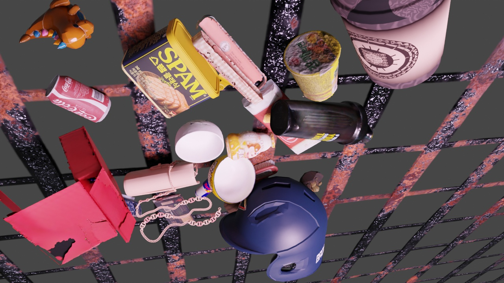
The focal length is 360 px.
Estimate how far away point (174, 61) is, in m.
0.573
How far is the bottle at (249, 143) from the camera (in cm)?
81.1
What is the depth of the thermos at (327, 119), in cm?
74.3
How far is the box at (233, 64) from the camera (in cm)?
63.4
